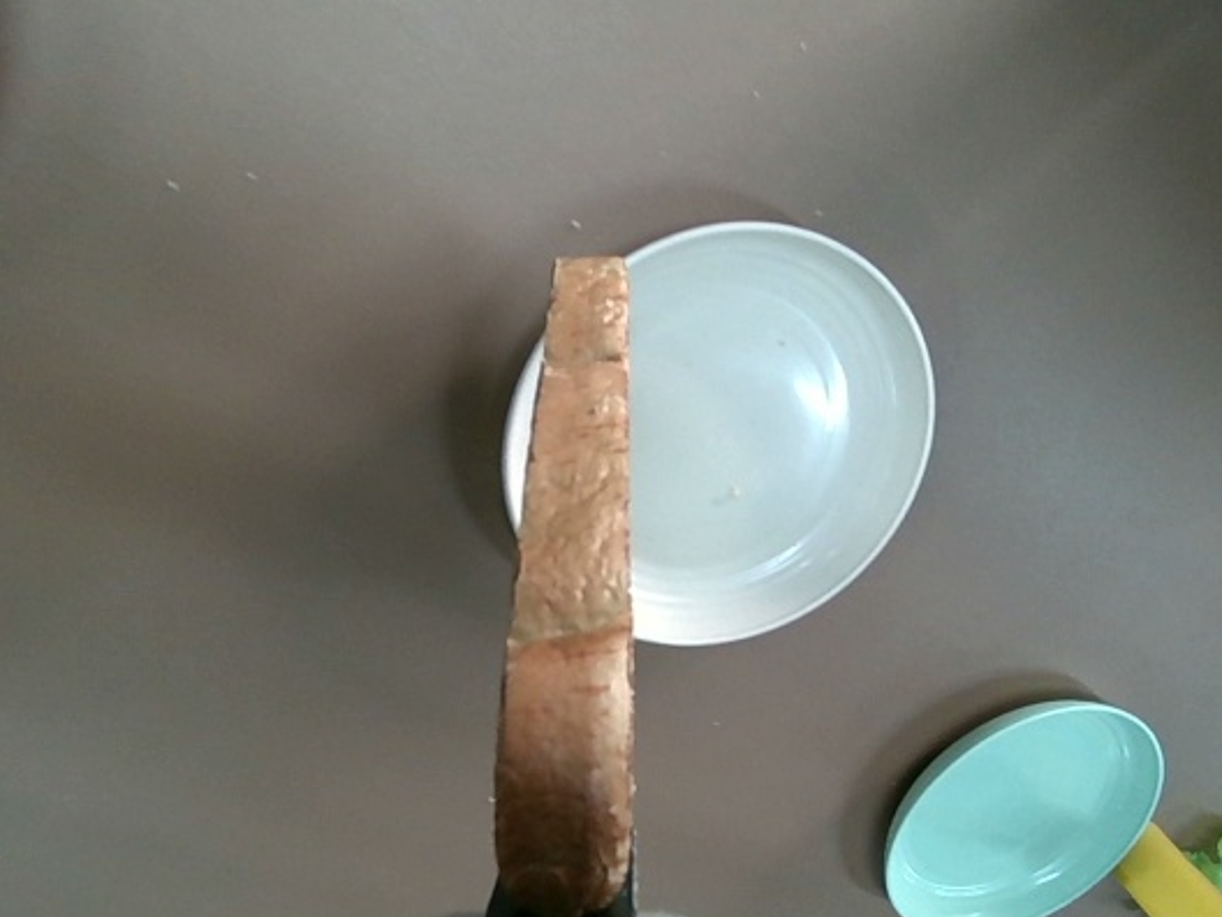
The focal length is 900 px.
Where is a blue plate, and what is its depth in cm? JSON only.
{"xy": [1038, 804], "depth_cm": 61.0}
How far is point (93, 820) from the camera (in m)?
0.435
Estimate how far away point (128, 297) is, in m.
0.332
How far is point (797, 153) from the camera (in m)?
0.368
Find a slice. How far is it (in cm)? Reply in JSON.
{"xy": [563, 760], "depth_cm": 11.6}
